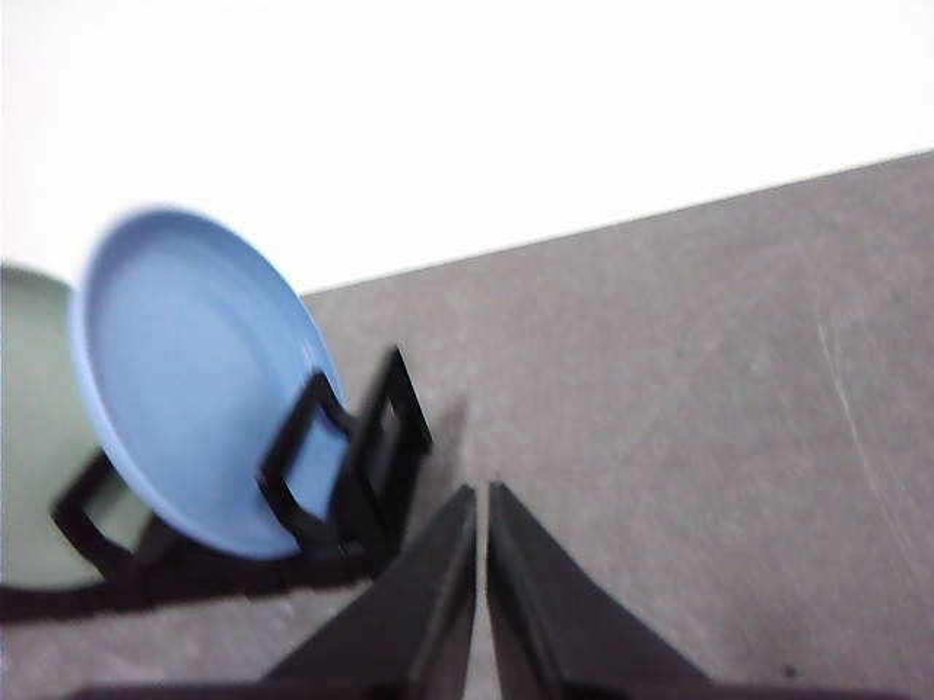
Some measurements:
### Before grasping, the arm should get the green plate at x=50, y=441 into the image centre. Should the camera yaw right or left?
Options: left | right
left

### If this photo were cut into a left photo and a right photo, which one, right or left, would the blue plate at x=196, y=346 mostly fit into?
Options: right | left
left

